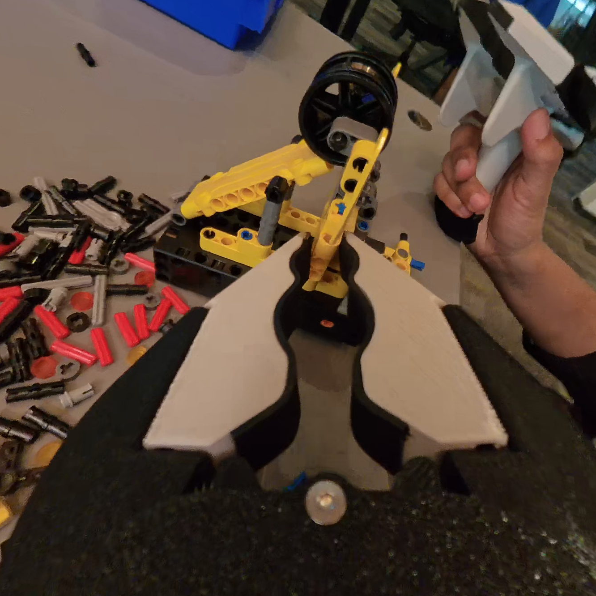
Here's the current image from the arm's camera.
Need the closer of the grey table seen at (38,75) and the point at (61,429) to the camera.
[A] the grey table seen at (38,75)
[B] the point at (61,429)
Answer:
B
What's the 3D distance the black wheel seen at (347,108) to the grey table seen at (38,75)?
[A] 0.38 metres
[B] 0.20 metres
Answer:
B
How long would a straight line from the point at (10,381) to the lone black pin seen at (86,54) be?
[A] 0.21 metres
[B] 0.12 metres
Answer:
A
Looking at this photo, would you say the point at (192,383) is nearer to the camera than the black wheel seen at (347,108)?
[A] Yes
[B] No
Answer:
A
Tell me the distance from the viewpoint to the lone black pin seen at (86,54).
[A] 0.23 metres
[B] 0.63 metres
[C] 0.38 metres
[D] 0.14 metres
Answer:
A
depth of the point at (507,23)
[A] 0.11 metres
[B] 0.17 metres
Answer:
B
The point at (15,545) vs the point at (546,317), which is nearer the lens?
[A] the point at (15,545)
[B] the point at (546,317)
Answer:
A
